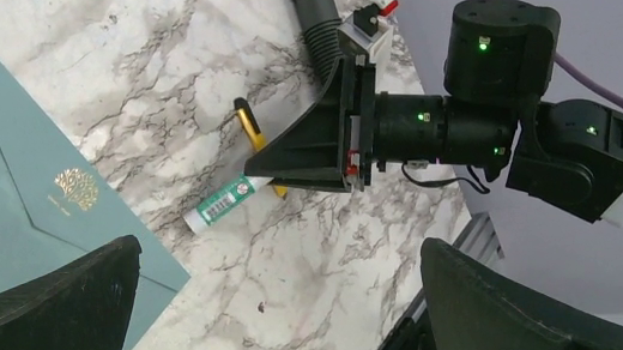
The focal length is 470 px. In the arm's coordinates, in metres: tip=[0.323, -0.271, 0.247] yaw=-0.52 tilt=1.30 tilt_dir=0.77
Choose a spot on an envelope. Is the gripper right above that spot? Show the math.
Envelope: pixel (11, 204)
Going straight down, the gripper lands at: (42, 293)
Gap right in the image ≈ -0.029 m
Gap up in the image ≈ 0.054 m
Image right, in the arm's axes = (cos(yaw), sin(yaw)) = (cos(-0.52), sin(-0.52)) = (0.868, -0.497)
Image up, in the arm's axes = (-sin(yaw), cos(yaw)) = (0.497, 0.868)
Move = gap right × image right + gap up × image up = -0.029 × (0.868, -0.497) + 0.054 × (0.497, 0.868) = (0.002, 0.061) m
Target = tip + move = (0.323, -0.271) + (0.002, 0.061) = (0.325, -0.210) m
Length of the move = √(0.002² + 0.061²) = 0.061 m
Lined up (within 0.02 m)? 0.061 ≥ 0.02, so no
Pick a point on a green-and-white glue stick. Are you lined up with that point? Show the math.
Green-and-white glue stick: pixel (229, 195)
Going straight down, the gripper lands at: (42, 293)
Gap right in the image ≈ 0.120 m
Gap up in the image ≈ 0.085 m
Image right, in the arm's axes = (cos(yaw), sin(yaw)) = (cos(-0.52), sin(-0.52)) = (0.868, -0.497)
Image up, in the arm's axes = (-sin(yaw), cos(yaw)) = (0.497, 0.868)
Move = gap right × image right + gap up × image up = 0.120 × (0.868, -0.497) + 0.085 × (0.497, 0.868) = (0.146, 0.014) m
Target = tip + move = (0.323, -0.271) + (0.146, 0.014) = (0.469, -0.257) m
Length of the move = √(0.146² + 0.014²) = 0.147 m
Lined up (within 0.02 m)? 0.147 ≥ 0.02, so no
